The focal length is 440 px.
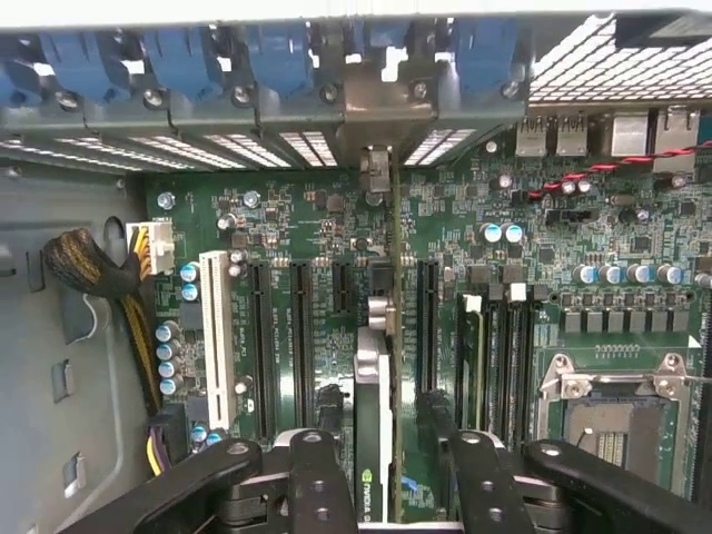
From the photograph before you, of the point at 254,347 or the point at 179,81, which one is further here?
the point at 254,347

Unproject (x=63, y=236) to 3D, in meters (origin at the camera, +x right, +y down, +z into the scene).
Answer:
(-0.101, -0.013, 0.151)

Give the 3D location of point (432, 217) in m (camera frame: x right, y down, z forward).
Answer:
(0.037, -0.026, 0.210)

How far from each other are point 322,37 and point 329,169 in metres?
0.12

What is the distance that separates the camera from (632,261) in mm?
211

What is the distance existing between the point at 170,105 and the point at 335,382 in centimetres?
15.7

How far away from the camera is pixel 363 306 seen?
21.6 centimetres

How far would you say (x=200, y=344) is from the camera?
0.721 feet

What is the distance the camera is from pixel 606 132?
0.18 meters

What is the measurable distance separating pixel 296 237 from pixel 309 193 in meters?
0.02

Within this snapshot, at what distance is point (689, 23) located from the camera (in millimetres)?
69

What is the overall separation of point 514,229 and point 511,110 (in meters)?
0.11

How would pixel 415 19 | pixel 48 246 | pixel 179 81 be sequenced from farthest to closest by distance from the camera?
pixel 48 246 → pixel 179 81 → pixel 415 19

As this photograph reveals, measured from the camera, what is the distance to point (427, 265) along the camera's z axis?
20.4 centimetres

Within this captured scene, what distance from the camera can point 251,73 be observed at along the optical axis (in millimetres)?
97

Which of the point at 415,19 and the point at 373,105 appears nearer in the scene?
the point at 415,19

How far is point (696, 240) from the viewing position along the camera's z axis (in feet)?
0.69

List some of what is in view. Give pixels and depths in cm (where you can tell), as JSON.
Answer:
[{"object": "gpu", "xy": [377, 413]}, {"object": "green motherboard", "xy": [623, 279], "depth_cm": 21.2}]
